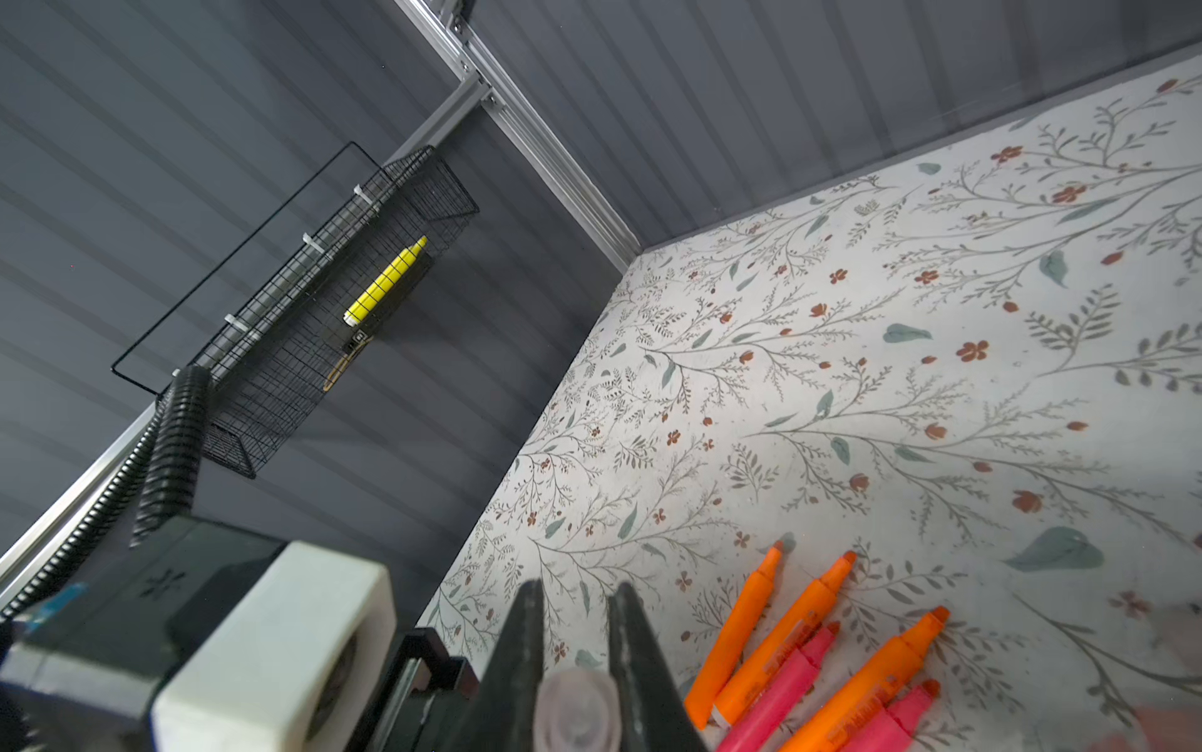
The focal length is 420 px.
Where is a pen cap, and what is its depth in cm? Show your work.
Pixel: (575, 710)
Edge pixels: (535, 708), (620, 708)
Apparent span = 620 − 535 = 85 px
True span ≈ 1.2 cm
Distance from the camera = focal length × true span / apparent span = 420 × 1.2 / 85 = 5.9 cm
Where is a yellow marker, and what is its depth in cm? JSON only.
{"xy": [387, 279], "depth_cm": 46.0}
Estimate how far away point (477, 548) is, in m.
0.571
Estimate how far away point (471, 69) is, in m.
0.655
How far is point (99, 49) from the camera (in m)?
0.447
